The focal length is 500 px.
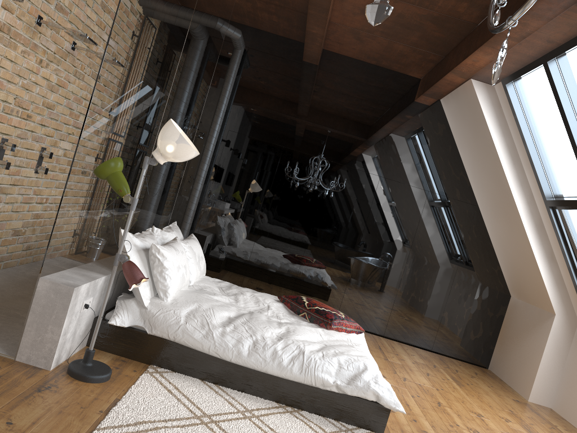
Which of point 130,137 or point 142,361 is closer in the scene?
point 142,361

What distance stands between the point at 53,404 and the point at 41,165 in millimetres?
2751

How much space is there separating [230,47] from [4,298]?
4145mm

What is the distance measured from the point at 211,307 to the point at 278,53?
3996mm

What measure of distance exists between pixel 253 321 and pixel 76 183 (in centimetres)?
155

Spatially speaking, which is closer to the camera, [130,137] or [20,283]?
[130,137]

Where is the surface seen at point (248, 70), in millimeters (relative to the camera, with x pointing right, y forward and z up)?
(-523, 6493, 1900)

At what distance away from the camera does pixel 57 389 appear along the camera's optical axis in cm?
267

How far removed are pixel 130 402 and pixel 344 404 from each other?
140 centimetres

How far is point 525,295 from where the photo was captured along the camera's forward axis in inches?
240

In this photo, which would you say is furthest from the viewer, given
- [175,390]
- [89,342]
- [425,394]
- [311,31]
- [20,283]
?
[311,31]

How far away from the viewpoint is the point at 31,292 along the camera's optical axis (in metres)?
4.10

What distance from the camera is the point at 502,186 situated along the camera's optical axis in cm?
562

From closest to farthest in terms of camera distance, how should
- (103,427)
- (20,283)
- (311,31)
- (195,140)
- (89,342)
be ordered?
(103,427) < (89,342) < (20,283) < (311,31) < (195,140)

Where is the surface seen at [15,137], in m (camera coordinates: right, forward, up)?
(-2.22, 4.06, 0.64)

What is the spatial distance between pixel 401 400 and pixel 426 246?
2.73 metres

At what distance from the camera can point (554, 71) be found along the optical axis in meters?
4.32

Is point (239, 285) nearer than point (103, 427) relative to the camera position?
No

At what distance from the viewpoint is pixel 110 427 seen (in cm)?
243

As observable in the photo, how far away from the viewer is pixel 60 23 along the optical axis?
420 cm

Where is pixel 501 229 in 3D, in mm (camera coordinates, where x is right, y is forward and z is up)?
(2594, 6077, -161)

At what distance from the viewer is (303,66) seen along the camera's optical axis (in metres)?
6.49

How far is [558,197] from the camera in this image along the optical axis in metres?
5.08
